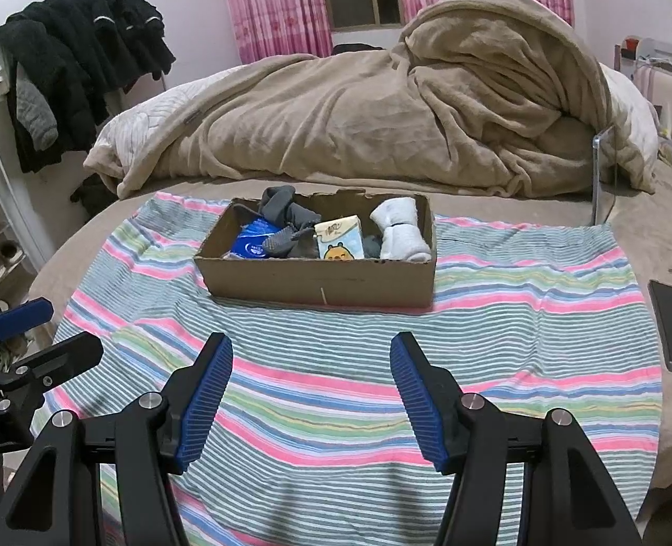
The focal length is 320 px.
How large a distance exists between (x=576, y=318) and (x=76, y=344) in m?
0.424

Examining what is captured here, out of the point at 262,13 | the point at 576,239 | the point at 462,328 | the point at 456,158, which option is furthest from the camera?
the point at 262,13

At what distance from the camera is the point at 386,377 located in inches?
10.98

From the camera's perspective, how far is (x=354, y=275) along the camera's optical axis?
304 mm

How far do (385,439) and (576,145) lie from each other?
61.7 cm

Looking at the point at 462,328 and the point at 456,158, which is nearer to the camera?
the point at 462,328

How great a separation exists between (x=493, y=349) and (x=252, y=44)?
321.9 cm

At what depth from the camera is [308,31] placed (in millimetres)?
2244

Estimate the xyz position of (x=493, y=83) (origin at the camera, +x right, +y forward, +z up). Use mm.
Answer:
(289, 451, 328)

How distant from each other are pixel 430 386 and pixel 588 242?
426 millimetres

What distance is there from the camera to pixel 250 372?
302 mm

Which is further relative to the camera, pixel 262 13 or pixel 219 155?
pixel 262 13

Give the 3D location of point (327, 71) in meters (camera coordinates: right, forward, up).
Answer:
(-0.013, 0.689, 0.497)

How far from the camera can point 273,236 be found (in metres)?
0.354

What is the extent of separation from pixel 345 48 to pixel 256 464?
156.1 cm

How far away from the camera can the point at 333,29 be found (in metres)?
2.322

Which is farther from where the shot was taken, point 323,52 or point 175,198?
point 323,52

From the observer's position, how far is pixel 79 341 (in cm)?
11.9

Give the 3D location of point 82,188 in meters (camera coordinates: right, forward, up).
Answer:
(-1.470, 1.406, 0.478)

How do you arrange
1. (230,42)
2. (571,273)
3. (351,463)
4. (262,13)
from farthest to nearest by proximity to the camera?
1. (230,42)
2. (262,13)
3. (571,273)
4. (351,463)

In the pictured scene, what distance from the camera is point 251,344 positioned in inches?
12.32

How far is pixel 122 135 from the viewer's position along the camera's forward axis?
25.04 inches

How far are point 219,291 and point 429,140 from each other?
42.6 centimetres
